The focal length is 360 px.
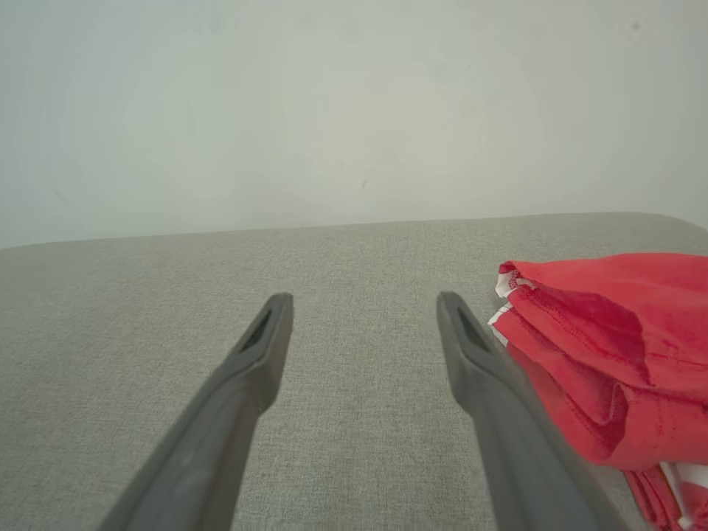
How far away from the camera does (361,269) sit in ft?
1.153

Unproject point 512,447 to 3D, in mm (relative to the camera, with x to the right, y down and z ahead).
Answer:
(28, 32, 63)

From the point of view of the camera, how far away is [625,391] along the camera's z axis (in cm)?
14.9

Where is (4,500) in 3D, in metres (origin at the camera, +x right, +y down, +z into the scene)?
(-0.203, 0.136, 0.208)

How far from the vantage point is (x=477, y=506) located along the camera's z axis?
178 mm

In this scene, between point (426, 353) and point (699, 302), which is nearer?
point (699, 302)

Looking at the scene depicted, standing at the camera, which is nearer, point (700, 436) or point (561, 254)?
point (700, 436)

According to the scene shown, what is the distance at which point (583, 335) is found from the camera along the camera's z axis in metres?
0.187

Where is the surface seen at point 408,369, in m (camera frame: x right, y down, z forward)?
(0.037, 0.070, 0.245)

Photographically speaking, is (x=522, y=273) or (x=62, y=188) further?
(x=62, y=188)

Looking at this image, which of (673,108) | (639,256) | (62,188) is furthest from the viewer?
(62,188)

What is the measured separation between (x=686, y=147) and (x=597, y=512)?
66.8 centimetres

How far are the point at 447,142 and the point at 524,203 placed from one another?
16.5 cm

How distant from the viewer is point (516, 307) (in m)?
0.233

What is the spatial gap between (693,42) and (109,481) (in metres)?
0.746

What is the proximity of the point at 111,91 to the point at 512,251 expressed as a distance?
2.026ft

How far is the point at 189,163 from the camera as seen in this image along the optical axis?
60.8 centimetres

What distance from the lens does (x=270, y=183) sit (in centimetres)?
61.1

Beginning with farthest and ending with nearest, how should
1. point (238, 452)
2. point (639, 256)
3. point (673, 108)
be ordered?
point (673, 108), point (639, 256), point (238, 452)

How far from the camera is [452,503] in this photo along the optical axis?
0.181 meters

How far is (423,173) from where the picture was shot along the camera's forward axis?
569mm

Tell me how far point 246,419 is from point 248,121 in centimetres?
56.3

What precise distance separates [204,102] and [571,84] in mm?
527
